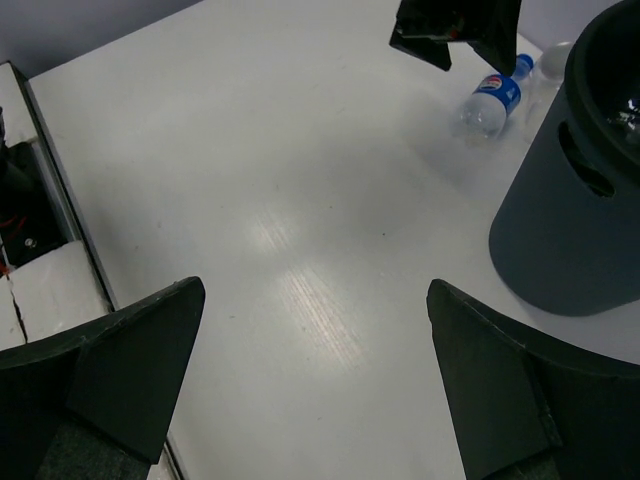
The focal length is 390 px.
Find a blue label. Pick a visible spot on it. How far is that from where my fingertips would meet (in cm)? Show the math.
Where the fingertips would meet: at (313, 287), depth ≈ 14.9 cm
Blue label: at (503, 87), depth ≈ 49.1 cm
Ahead = object depth - fingertip depth = 49.1 - 14.9 = 34.2 cm
Right of the fingertips ≈ 22.6 cm
Down from the fingertips ≈ -20.8 cm
Straight-line distance = √(ahead² + right² + down²) = √(34.2² + 22.6² + (-20.8)²) = 46.0 cm
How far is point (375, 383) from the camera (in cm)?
40.4
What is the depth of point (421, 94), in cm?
57.1
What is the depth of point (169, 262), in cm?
48.1
